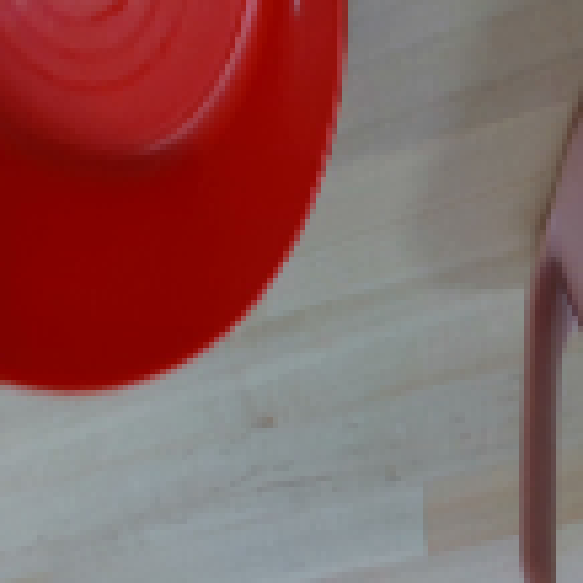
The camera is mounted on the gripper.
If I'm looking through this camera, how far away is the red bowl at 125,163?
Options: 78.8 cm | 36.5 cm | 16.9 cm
16.9 cm
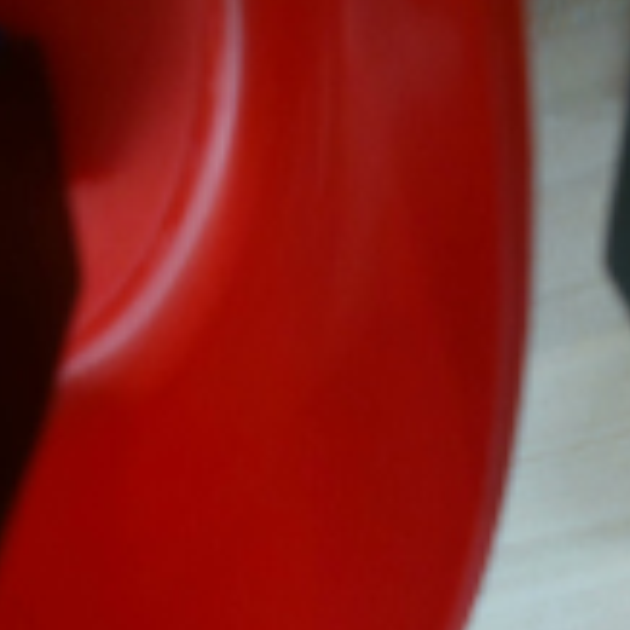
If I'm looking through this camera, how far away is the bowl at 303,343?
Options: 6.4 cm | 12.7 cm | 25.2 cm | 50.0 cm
6.4 cm
